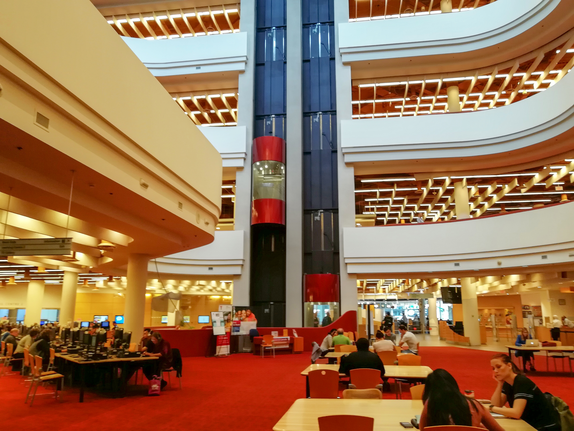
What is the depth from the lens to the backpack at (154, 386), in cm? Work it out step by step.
Edge pixels: (155, 375), (154, 395)
Physical span across the line of sight ~ 41.9 cm
Span in pixels = sqrt((155 - 154)**2 + (395 - 375)**2) = 20 px
Focal length ~ 450 px
Depth = focal length * physical span / span in pixels = 450 * 41.9 / 20 = 942.8 cm
